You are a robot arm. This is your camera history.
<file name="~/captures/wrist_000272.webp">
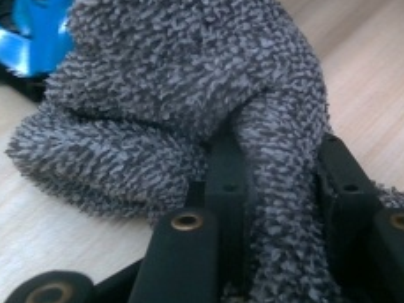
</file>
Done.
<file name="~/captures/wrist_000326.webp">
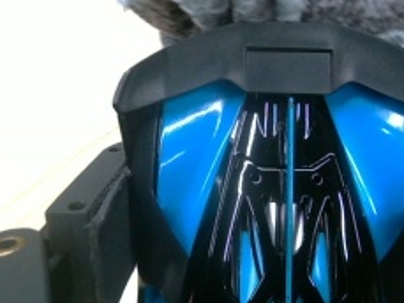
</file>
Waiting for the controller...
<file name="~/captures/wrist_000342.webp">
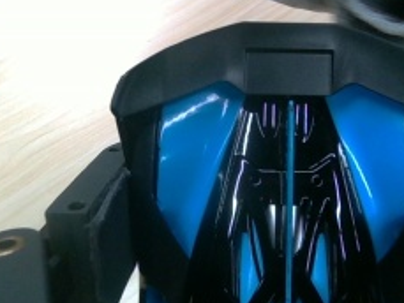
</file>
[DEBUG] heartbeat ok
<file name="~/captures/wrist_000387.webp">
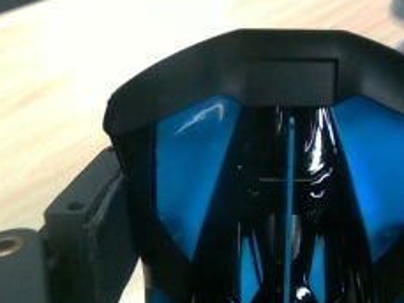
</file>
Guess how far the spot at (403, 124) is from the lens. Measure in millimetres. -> 66 mm
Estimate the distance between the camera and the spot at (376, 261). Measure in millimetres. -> 71 mm
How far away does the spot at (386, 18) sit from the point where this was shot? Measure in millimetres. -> 341 mm
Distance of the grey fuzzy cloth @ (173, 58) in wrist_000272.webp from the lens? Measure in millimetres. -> 87 mm
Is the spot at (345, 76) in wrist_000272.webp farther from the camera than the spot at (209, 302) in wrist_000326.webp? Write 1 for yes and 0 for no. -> 1
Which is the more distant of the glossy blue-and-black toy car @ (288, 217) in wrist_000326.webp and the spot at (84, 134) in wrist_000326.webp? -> the spot at (84, 134) in wrist_000326.webp
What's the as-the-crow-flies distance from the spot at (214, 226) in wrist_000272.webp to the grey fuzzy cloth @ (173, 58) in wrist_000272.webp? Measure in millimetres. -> 39 mm
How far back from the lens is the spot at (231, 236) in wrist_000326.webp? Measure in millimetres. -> 79 mm
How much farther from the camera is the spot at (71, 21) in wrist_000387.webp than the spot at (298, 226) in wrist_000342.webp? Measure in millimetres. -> 264 mm
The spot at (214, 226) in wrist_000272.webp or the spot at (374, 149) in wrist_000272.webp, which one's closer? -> the spot at (214, 226) in wrist_000272.webp
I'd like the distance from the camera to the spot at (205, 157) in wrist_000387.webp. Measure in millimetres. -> 73 mm
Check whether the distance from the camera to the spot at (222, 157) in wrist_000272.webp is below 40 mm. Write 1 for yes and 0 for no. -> 0
